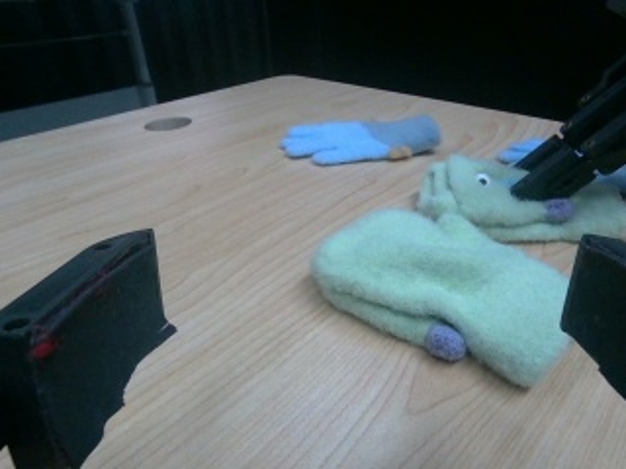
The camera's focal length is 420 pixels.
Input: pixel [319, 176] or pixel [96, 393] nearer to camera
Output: Pixel [96, 393], I think.
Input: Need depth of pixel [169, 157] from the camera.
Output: Somewhere near 37.1 cm.
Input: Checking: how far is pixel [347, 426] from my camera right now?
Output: It's roughly 14.4 cm from the lens.
